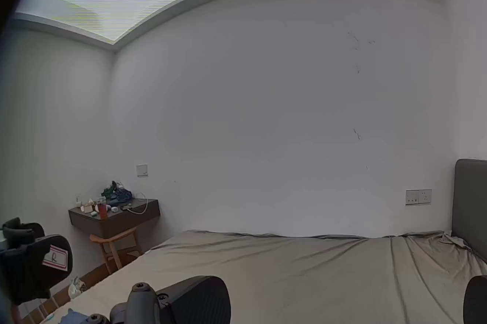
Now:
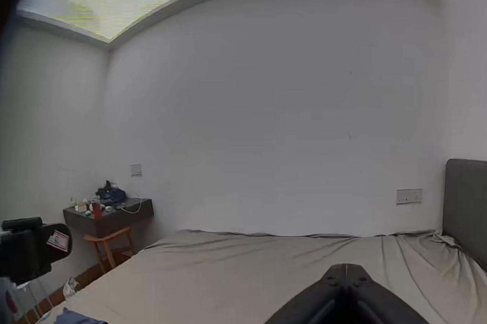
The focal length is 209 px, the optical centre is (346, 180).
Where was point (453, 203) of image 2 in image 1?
[463, 204]
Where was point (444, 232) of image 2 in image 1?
[453, 233]
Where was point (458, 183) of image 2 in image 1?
[467, 183]
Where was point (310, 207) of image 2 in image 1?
[318, 208]
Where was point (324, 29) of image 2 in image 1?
[331, 28]
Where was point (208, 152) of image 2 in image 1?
[215, 153]
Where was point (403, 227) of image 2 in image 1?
[413, 227]
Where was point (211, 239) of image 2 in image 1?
[218, 240]
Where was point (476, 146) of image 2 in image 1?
[486, 146]
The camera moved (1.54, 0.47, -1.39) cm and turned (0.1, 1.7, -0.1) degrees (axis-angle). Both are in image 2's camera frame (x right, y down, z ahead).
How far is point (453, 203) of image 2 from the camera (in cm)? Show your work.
Match in image 1: (463, 204)
Lens distortion: too large to triangulate
Estimated depth ≈ 118.9 cm
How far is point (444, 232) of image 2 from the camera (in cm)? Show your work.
Match in image 1: (453, 233)
Lens distortion: too large to triangulate
Estimated depth ≈ 129.4 cm
